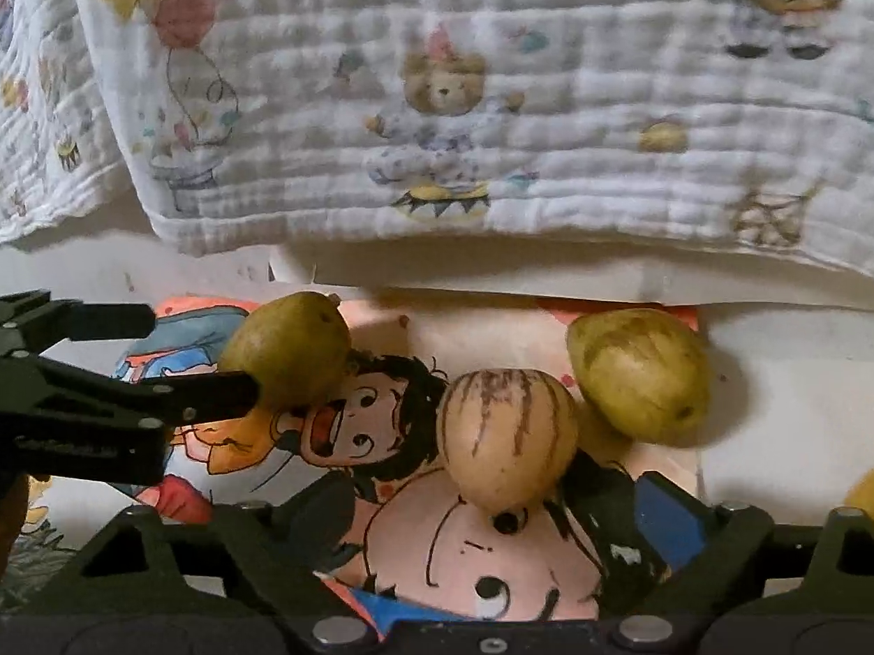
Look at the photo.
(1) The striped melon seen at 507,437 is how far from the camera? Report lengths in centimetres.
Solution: 17.4
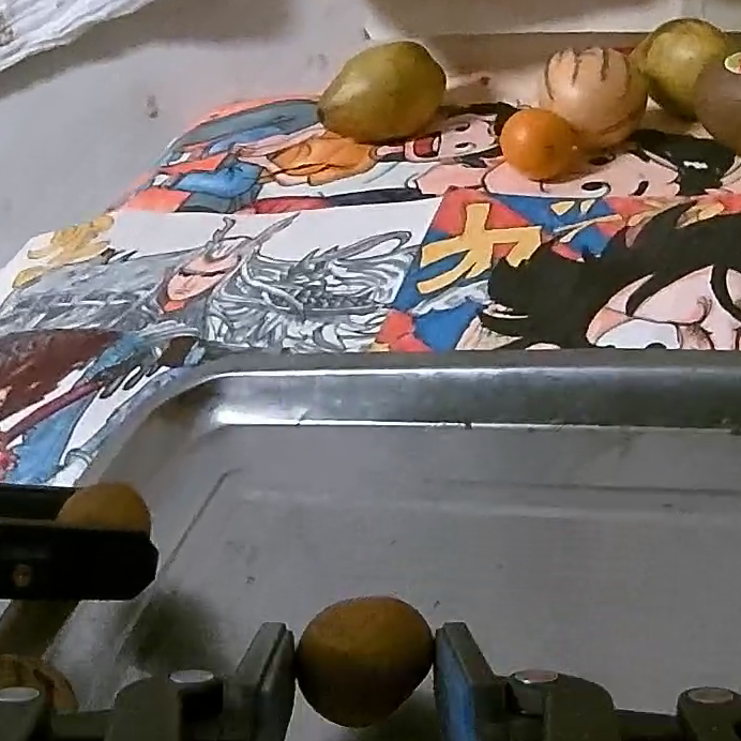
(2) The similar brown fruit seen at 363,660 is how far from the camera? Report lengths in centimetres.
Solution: 13.9
